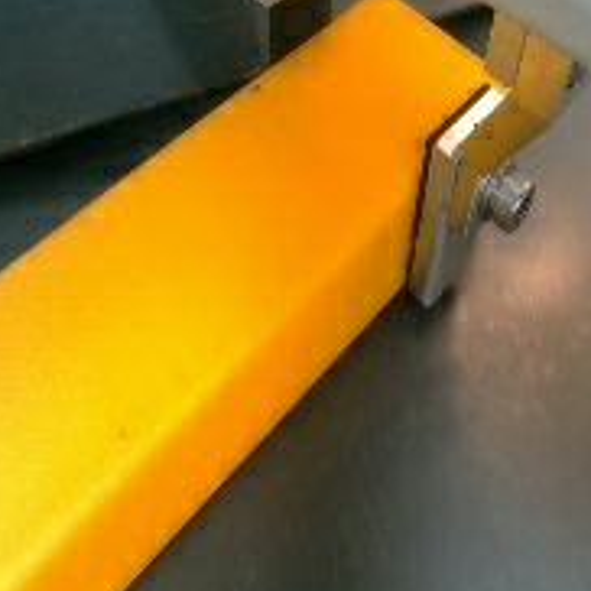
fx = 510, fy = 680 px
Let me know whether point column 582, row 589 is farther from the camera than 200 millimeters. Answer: Nope.
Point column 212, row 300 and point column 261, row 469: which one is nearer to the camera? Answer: Point column 212, row 300.
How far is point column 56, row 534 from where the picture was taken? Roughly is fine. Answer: Around 84 millimeters.
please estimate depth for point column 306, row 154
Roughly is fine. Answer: Around 115 millimeters.
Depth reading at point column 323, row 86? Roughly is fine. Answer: Around 124 millimeters.
